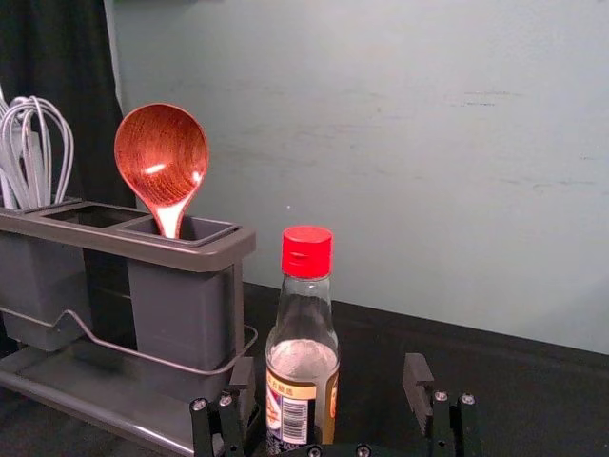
<question>Tell me the distance from the camera to the bottle near (303, 342).</question>
<answer>roughly 221 millimeters</answer>
<question>From the red cap near (307, 245), how far is the bottle near (303, 342)?</question>
<answer>roughly 61 millimeters</answer>
<question>What's the depth of the red cap near (307, 245) in this frame?</question>
<answer>roughly 202 millimeters</answer>
<question>From this photo, how wide is the red cap near (307, 245)?</question>
<answer>roughly 27 millimeters</answer>
